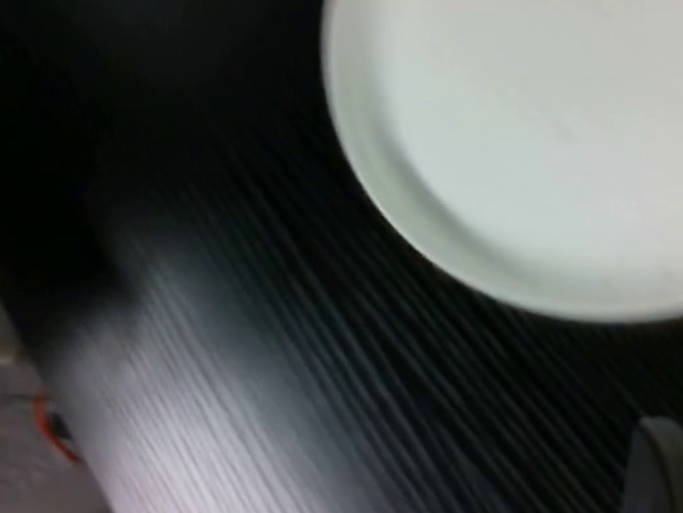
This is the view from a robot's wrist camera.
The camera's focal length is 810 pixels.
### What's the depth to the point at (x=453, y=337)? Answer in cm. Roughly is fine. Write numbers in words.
twenty-nine centimetres

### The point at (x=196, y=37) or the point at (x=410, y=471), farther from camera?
the point at (x=196, y=37)

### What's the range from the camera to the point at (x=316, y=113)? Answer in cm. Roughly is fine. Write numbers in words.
thirty-two centimetres

